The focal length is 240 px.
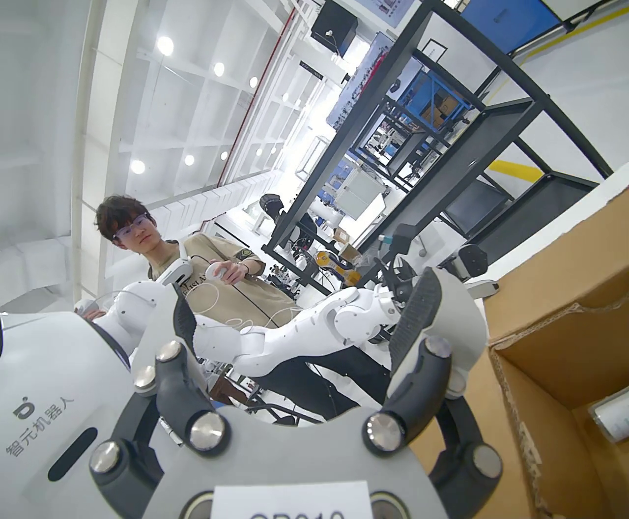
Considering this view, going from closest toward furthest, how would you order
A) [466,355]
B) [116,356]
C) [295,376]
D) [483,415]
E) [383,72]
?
1. [466,355]
2. [483,415]
3. [116,356]
4. [383,72]
5. [295,376]

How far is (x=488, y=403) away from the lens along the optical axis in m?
0.206

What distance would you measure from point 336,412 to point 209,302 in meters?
0.652

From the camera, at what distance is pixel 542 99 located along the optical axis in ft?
1.574

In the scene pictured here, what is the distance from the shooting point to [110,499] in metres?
0.050

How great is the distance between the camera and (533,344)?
231 millimetres

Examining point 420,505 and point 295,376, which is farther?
point 295,376

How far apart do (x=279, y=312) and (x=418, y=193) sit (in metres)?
0.667

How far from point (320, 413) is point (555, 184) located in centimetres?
119.4

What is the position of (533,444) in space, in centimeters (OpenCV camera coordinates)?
(18.1, 14.9, 16.9)

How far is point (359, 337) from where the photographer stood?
46.8cm

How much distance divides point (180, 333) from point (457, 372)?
98 mm

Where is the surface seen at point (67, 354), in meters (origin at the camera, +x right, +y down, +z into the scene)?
(-0.317, 0.129, 0.297)

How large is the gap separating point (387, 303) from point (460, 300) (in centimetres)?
36.2

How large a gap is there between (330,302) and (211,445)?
44.7cm

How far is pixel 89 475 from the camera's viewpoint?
0.261m

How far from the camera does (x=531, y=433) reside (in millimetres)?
178

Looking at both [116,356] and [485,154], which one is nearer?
[116,356]

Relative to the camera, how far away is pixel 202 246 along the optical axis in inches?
38.97

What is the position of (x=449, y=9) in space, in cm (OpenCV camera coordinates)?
(30.3, -52.6, 44.4)

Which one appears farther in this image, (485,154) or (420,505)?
(485,154)

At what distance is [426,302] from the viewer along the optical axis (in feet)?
0.279

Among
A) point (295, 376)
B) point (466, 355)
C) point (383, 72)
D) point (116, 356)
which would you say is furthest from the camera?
point (295, 376)
